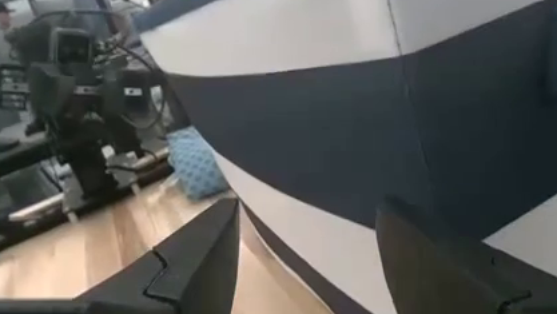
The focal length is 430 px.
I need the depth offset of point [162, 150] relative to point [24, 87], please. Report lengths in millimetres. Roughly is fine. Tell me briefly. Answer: About 236 millimeters further away.
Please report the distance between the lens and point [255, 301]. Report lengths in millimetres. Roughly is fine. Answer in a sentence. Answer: The camera is 382 millimeters from point [255, 301].
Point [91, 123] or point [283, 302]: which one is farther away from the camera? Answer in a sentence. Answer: Point [91, 123] lies farther out.
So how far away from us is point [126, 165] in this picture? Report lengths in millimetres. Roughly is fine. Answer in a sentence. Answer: It's 759 millimeters away.
